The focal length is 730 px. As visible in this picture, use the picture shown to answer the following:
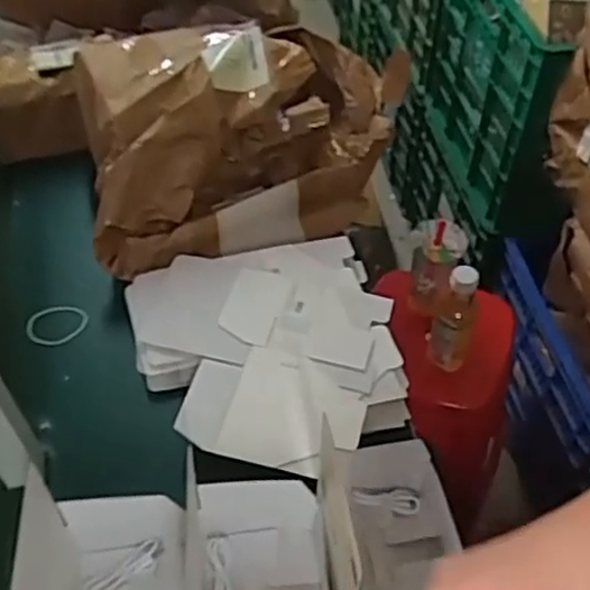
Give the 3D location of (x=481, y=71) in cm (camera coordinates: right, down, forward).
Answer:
(37.6, -44.8, 150.1)

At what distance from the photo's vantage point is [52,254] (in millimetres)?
1021

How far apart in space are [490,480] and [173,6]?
1151mm

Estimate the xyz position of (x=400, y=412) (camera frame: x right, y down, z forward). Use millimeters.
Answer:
(120, 132, 820)

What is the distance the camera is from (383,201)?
218.8 cm

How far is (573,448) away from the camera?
132.6cm

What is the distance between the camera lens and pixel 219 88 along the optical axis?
91.4 centimetres

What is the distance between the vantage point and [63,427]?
81.4 centimetres

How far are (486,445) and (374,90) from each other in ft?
2.73

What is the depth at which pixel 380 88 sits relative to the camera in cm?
112.7

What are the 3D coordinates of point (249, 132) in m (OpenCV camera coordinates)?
(-0.059, -0.210, 0.971)

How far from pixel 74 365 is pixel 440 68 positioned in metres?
1.17

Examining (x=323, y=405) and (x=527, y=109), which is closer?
(x=323, y=405)

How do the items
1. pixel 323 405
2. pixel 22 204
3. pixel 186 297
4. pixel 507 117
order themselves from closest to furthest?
pixel 323 405, pixel 186 297, pixel 22 204, pixel 507 117

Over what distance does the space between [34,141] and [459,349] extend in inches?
29.70

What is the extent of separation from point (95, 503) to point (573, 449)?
3.199 feet

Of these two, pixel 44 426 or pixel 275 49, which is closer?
pixel 44 426

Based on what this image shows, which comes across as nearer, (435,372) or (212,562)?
(212,562)

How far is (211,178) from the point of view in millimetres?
1026

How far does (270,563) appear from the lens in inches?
27.68

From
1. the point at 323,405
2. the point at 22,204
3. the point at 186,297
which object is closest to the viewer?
the point at 323,405

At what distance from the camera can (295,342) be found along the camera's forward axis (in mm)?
852

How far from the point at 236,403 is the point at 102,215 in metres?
0.29
